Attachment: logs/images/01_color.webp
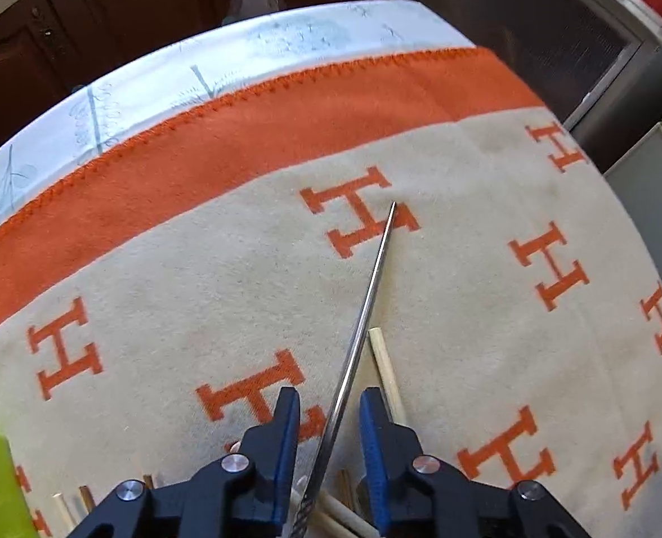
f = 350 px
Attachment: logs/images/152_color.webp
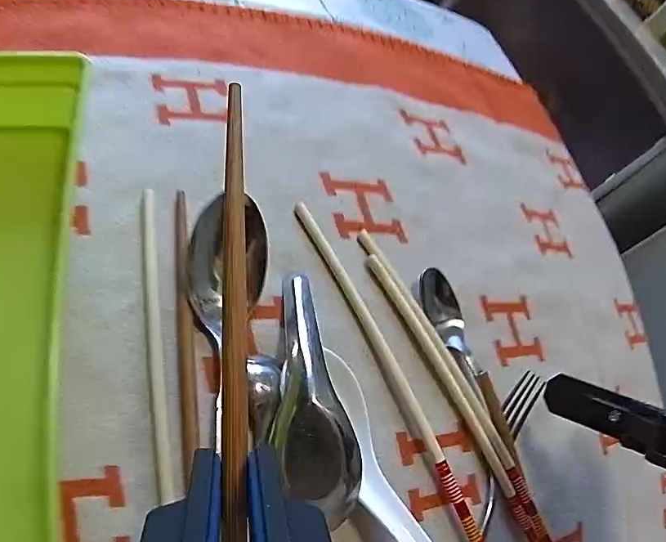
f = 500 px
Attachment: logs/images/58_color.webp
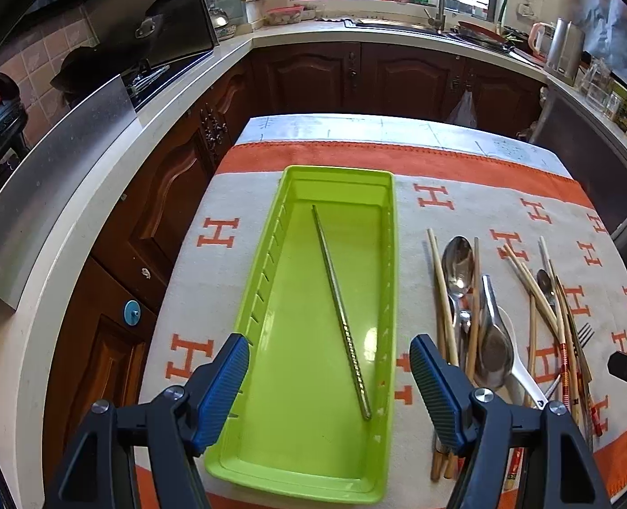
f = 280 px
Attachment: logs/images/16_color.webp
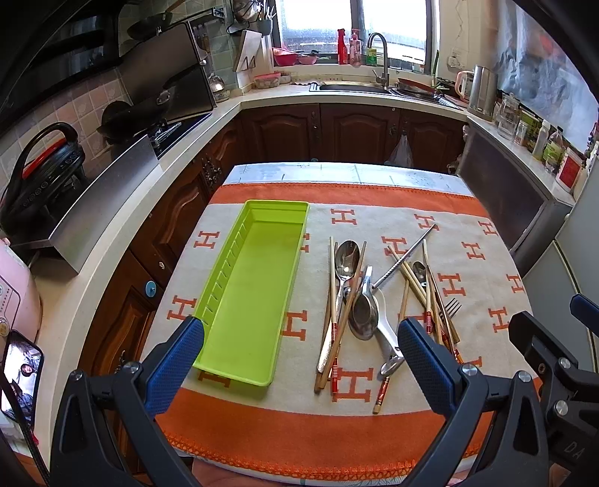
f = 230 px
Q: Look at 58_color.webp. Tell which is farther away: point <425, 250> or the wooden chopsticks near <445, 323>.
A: Point <425, 250>
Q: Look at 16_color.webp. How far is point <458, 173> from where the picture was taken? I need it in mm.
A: Approximately 917 mm
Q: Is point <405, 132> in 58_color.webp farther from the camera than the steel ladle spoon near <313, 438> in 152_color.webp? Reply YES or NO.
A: YES
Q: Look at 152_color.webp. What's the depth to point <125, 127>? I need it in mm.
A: Approximately 246 mm
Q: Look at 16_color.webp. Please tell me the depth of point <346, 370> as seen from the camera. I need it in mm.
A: Approximately 257 mm
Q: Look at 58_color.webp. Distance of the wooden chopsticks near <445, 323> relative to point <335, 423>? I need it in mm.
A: Approximately 128 mm
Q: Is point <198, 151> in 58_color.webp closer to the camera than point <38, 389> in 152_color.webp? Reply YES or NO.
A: NO
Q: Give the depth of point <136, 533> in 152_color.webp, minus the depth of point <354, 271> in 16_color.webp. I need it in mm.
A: -177 mm
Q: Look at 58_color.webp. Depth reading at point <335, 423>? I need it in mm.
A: Approximately 186 mm
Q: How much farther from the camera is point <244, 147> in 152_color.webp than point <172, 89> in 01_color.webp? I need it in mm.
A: 55 mm
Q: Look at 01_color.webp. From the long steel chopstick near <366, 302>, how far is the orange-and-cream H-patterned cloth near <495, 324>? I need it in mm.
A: Approximately 69 mm
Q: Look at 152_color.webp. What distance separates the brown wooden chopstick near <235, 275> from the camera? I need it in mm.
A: Approximately 147 mm
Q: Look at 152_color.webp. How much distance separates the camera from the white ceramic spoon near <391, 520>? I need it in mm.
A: Approximately 192 mm
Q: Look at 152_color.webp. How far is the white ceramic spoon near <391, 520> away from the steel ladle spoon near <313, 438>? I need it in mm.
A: Approximately 50 mm
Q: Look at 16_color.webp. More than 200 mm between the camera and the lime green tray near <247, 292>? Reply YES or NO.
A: YES
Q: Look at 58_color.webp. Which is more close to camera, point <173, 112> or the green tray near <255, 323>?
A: The green tray near <255, 323>
